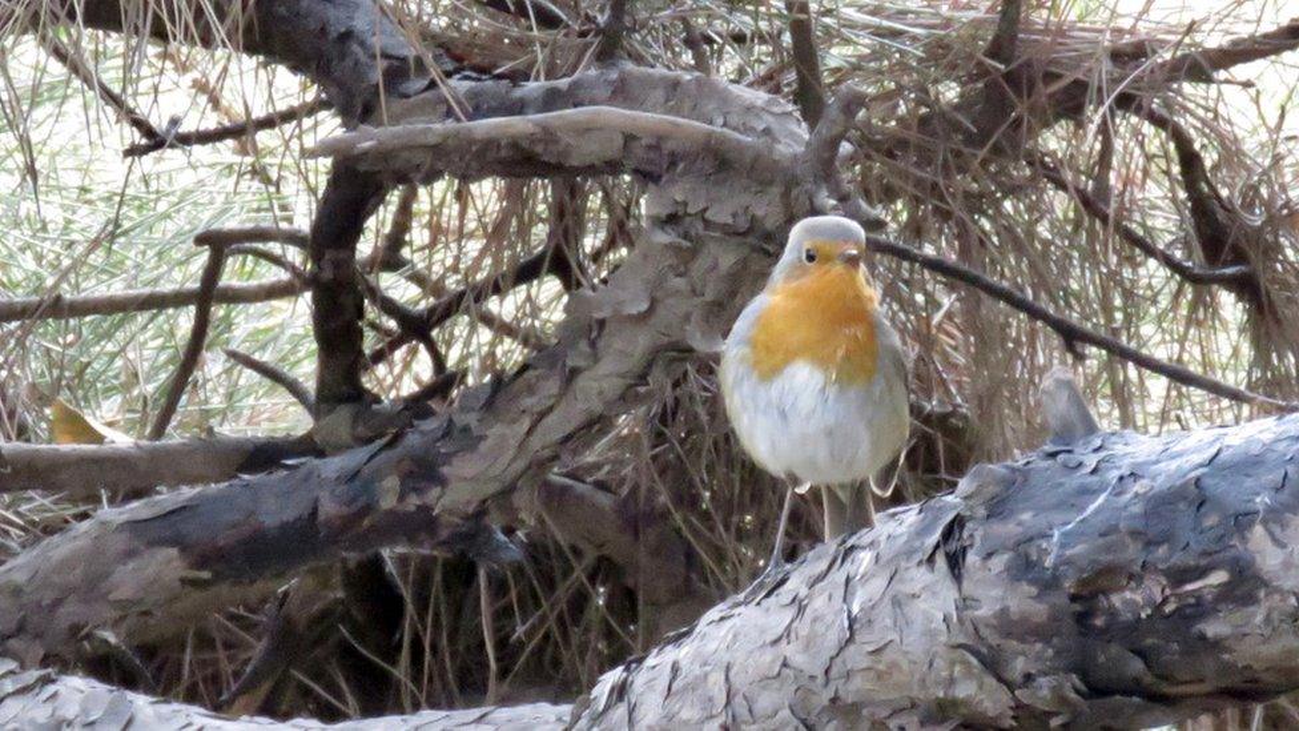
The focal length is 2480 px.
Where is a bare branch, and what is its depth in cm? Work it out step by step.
Position in the image: (1070, 328)
Endpoints: (867, 240), (1298, 408)
Size in the image = sqrt((1298 - 867)^2 + (408 - 240)^2) = 463 px
Actual size ≈ 18.4 cm
Distance = focal length * actual size / size in the image = 2480 * 18.4 / 463 = 98.6 cm
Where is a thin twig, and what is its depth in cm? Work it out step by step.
Position in the image: (1131, 232)
Endpoints: (1025, 160), (1241, 282)
Size in the image = sqrt((1241 - 1025)^2 + (282 - 160)^2) = 248 px
Actual size ≈ 10.5 cm
Distance = focal length * actual size / size in the image = 2480 * 10.5 / 248 = 105.0 cm
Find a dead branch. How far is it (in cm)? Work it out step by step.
Position in the image: (341, 286)
Endpoints: (328, 412), (346, 164)
Size in the image = sqrt((346 - 328)^2 + (412 - 164)^2) = 249 px
Actual size ≈ 10.2 cm
Distance = focal length * actual size / size in the image = 2480 * 10.2 / 249 = 101.6 cm
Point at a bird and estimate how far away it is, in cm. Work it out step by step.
Position in the image: (817, 376)
Endpoints: (815, 216), (825, 538)
Size in the image = sqrt((825 - 815)^2 + (538 - 216)^2) = 322 px
Actual size ≈ 12.4 cm
Distance = focal length * actual size / size in the image = 2480 * 12.4 / 322 = 95.5 cm
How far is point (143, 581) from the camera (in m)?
0.939
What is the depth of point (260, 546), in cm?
94.2
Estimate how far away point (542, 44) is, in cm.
100.3
